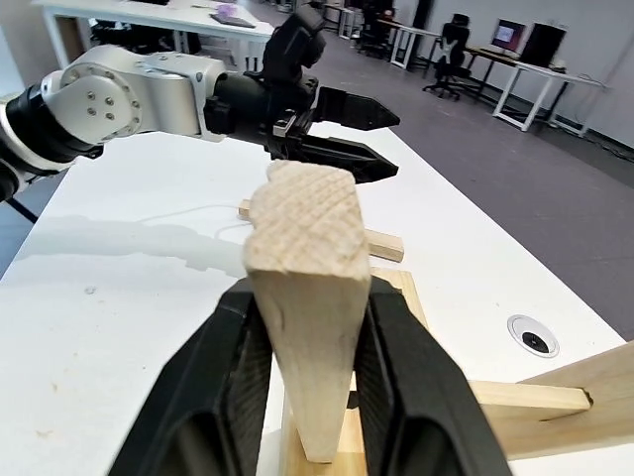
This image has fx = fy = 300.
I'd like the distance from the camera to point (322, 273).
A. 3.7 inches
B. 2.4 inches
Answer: B
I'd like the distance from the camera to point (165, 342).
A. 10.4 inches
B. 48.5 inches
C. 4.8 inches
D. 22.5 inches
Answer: A
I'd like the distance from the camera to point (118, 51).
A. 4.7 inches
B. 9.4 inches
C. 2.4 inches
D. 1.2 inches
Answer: B
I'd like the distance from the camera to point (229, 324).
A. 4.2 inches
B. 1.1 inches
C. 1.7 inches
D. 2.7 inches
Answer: D
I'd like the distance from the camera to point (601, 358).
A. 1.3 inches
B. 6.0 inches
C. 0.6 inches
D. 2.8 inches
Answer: B
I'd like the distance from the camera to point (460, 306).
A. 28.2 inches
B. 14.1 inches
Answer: B
